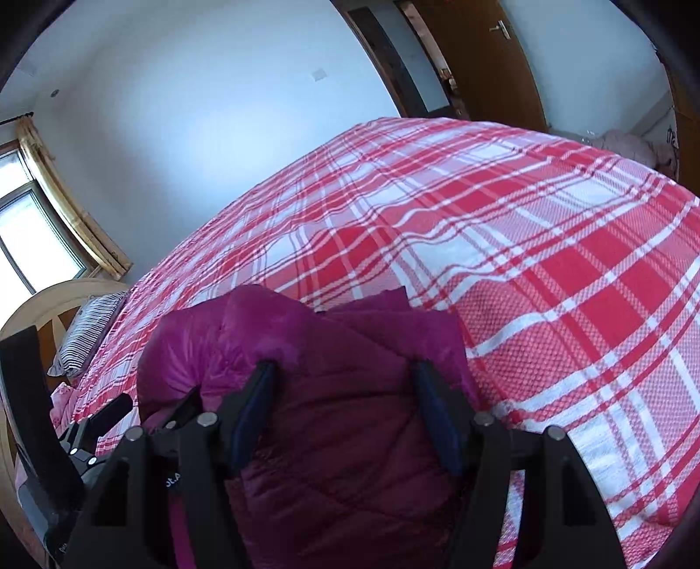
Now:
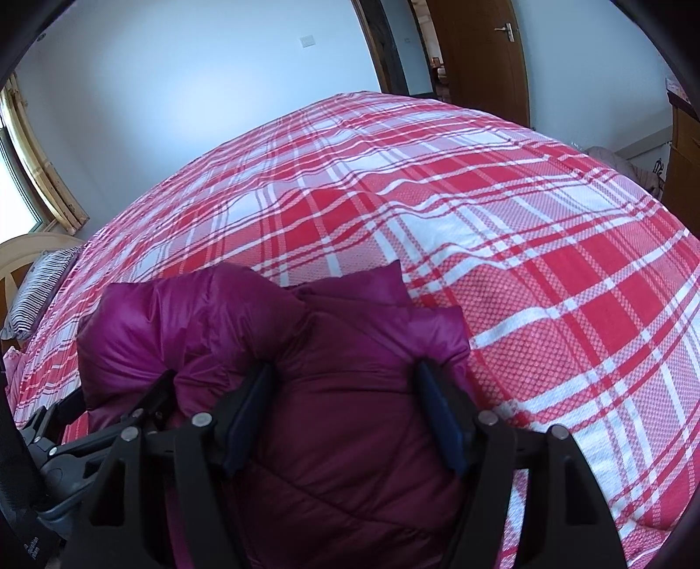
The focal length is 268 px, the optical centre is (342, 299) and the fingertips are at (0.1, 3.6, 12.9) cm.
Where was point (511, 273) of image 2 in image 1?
[510, 284]
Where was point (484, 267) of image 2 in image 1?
[482, 282]
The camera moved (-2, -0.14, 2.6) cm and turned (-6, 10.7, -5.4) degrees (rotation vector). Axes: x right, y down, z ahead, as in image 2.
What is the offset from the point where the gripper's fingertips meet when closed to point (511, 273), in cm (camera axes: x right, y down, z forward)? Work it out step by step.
Match in image 1: (510, 284)
Lens distortion: noticeable, but triangulation still works here
Corrected for the turn = (510, 284) rotated by (6, -10.7, 5.4) degrees = (450, 271)
Disparity in x = 450 − 511 = -61 px
Pixels from centre = 450 − 342 = 108 px
Depth = (focal length × move right − pixels from centre × move ahead) ÷ disparity = (268 × (-2) − 108 × 2.6) ÷ (-61) = (-536 − 280.8) ÷ (-61) = -816.8 ÷ (-61) = 13.4 cm
Right of the camera ≈ 9.9 cm
Down from the camera ≈ -1.5 cm
From the fingertips = (right, down, depth) − fingertips = (9.9, -1.5, 13.4) − (0.1, 3.6, 12.9) = (9.8, -5.1, 0.5) cm
Between the fingers? no
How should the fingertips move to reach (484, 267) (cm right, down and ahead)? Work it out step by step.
Match in image 1: (482, 282)
Lens distortion: noticeable, but triangulation still works here
Corrected for the turn = (482, 282) rotated by (6, -10.7, 5.4) degrees = (426, 266)
Disparity in x = 426 − 484 = -58 px
Pixels from centre = 426 − 342 = 84 px
Depth = (focal length × move right − pixels from centre × move ahead) ÷ disparity = (268 × (-2) − 84 × 2.6) ÷ (-58) = (-536 − 218.4) ÷ (-58) = -754.4 ÷ (-58) = 13.0 cm
Right of the camera ≈ 7.7 cm
Down from the camera ≈ -1.7 cm
From the fingertips = (right, down, depth) − fingertips = (7.7, -1.7, 13.0) − (0.1, 3.6, 12.9) = (7.6, -5.3, 0.1) cm
Between the fingers? no
